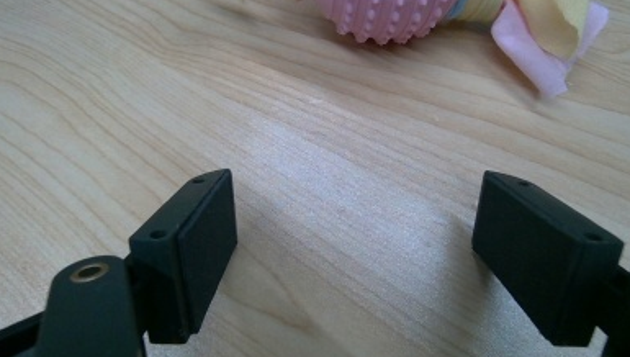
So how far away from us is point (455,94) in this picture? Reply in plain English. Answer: Estimated at 13.0 cm.
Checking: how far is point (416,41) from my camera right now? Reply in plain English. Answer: The camera is 14.3 cm from point (416,41).
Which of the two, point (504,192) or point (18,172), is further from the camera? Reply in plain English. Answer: Point (18,172) is the farther one.
